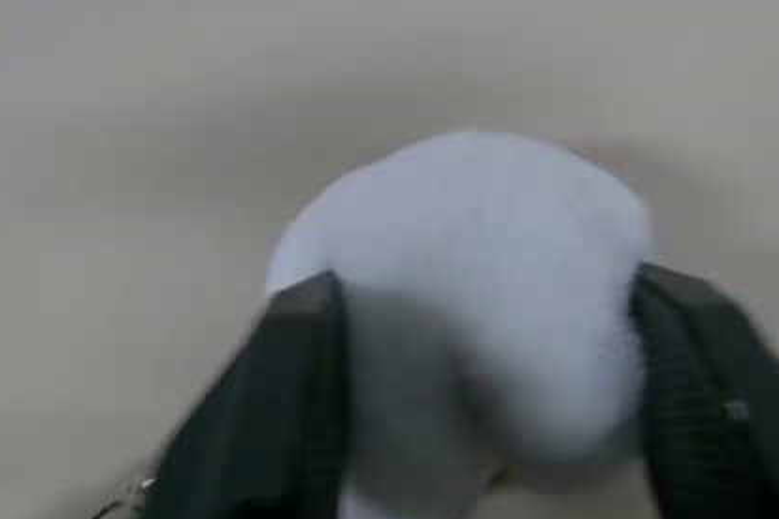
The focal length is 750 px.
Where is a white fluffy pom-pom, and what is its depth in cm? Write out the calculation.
Pixel: (474, 280)
Opposite edges: (422, 143), (528, 481)
Size in pixels = √((528 − 422)² + (481 − 143)²) = 354 px
True size ≈ 4.4 cm
Distance = focal length × true size / size in pixels = 750 × 4.4 / 354 = 9.3 cm
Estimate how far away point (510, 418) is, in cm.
8.5
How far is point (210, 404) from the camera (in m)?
0.072
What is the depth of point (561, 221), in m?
0.088
